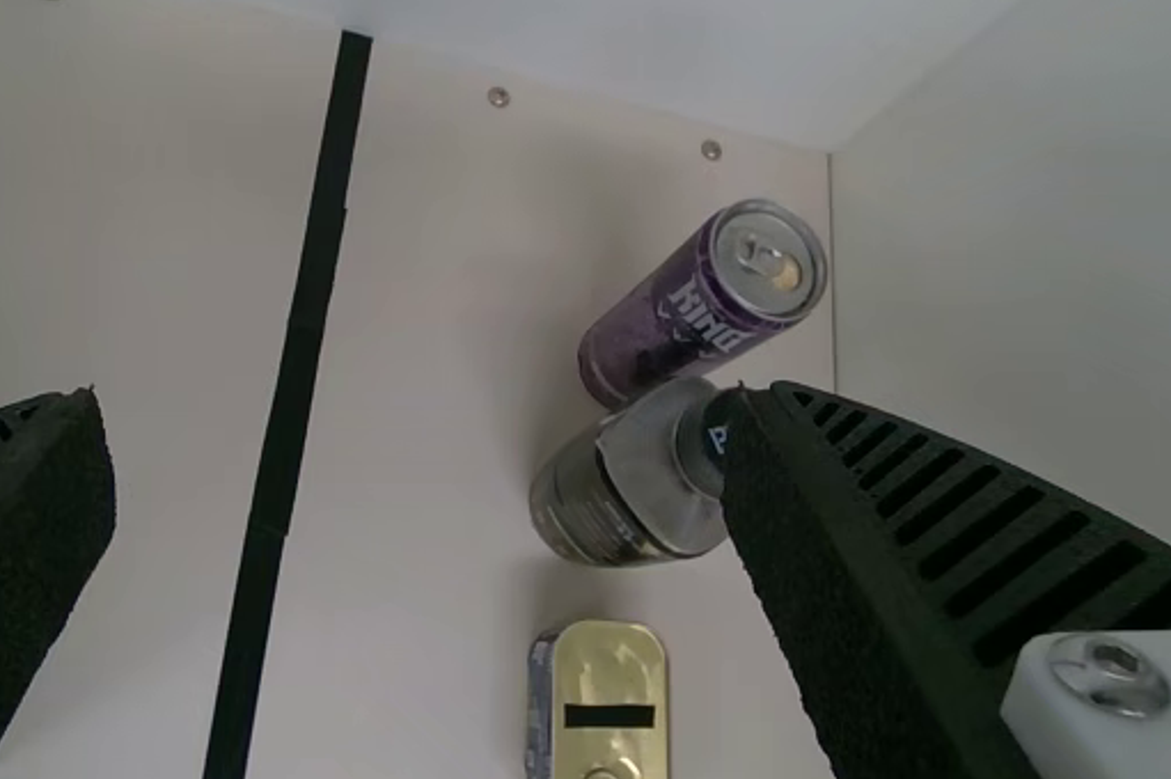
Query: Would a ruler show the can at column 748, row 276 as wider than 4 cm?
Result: Yes
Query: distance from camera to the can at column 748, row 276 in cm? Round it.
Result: 36
